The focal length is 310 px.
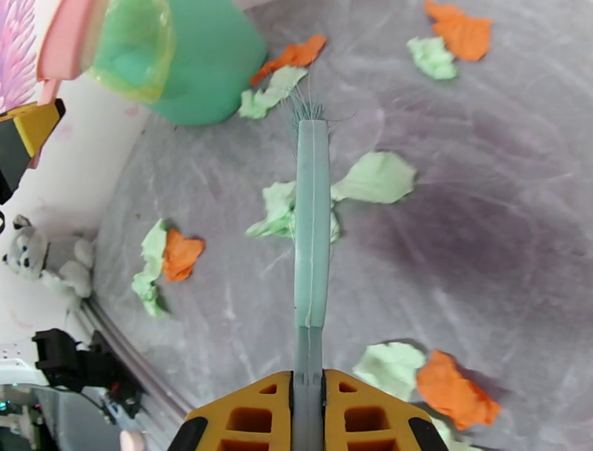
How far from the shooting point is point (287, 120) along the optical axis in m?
0.379

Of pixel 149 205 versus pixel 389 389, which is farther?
pixel 149 205

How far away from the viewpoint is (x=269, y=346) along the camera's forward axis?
11.52 inches

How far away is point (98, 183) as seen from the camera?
61.0cm

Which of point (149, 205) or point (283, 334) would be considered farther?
point (149, 205)

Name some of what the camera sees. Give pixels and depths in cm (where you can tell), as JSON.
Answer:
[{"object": "teal hand brush", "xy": [311, 222], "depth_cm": 8.6}, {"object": "clear liner", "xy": [137, 48]}]

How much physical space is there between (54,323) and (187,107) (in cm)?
63.6

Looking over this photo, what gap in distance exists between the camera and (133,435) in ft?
1.054

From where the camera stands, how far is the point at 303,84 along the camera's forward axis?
0.390 metres

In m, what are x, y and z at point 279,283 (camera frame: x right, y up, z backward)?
(-0.025, -0.057, -0.311)

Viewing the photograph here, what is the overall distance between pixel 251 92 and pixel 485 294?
40.0cm

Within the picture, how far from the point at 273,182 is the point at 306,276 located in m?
0.281

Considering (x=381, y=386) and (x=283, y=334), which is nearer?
(x=381, y=386)

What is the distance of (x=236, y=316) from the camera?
0.323m

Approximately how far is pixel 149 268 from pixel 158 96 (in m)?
0.247

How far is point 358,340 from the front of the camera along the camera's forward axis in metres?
0.254

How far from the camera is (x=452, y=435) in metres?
0.184

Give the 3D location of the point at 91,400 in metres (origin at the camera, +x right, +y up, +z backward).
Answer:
(-0.426, -0.348, -0.427)
